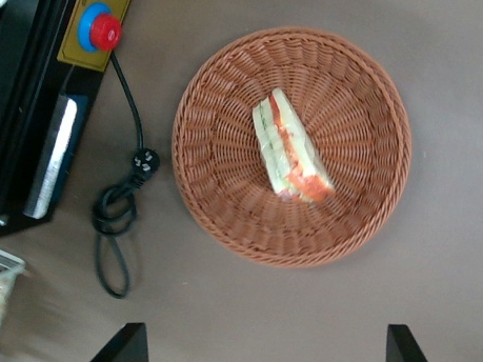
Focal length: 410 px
If the goal is clearance from the round reddish-brown basket at (366, 121), is the correct sideways move for the gripper right or left?
Answer: Left
The sandwich won't move. To reach it, does the red button go up or down in the image?
Answer: Down
Toward which side of the frame must the red button be moved to get to the round reddish-brown basket at (366, 121)? Say left or right.
Answer: Right
As the image shows it, is the sandwich left or right of the round reddish-brown basket at (366, 121)?
Answer: Left
The round reddish-brown basket at (366, 121) remains still. In the picture, must the red button travel down or up to get to it?
Answer: Down
